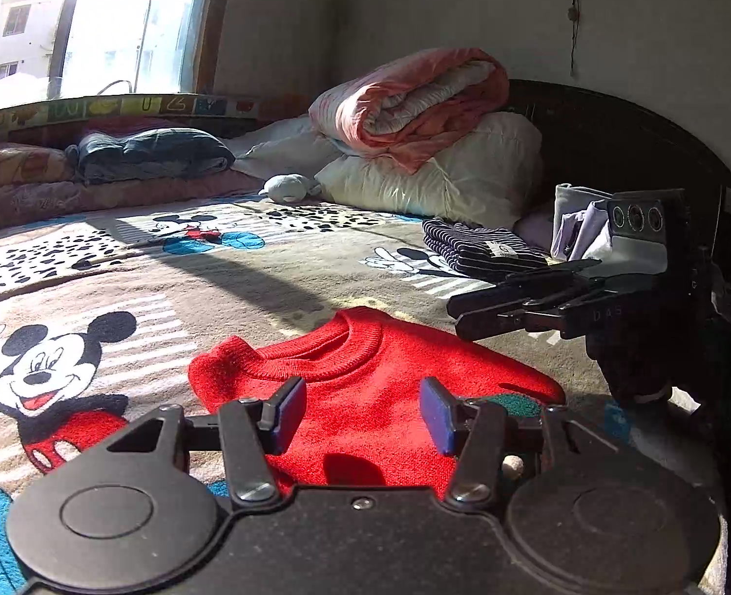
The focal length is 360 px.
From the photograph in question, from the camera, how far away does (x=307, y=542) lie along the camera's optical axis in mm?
45

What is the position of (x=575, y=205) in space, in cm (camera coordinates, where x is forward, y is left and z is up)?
(68.0, -45.7, 20.1)

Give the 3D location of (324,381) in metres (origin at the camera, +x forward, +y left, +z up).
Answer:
(0.224, 0.026, -0.053)

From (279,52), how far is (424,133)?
1156mm

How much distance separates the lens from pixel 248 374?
21.5cm

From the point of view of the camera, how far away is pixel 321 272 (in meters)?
0.499

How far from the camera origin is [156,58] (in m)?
1.186

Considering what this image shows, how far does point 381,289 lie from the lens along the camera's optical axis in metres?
0.472

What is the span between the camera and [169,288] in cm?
38.5

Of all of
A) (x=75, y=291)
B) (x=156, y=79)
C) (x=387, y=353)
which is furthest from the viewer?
(x=156, y=79)

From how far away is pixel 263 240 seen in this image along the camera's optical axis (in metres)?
0.631

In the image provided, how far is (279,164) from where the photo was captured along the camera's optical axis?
4.002ft

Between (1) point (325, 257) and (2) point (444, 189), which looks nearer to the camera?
(1) point (325, 257)

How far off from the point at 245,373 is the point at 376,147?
0.906 metres

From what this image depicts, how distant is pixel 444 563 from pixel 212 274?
0.461 meters

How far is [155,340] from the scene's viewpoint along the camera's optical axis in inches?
11.27

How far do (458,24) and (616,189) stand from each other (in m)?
1.005

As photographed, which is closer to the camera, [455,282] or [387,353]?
[387,353]

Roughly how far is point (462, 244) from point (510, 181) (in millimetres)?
438

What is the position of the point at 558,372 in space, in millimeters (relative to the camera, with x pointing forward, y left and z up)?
(315, -189, -73)

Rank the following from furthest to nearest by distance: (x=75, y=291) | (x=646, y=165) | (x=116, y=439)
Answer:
(x=646, y=165) > (x=75, y=291) > (x=116, y=439)

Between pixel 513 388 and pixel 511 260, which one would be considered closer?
pixel 513 388

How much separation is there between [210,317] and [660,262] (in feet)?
1.280
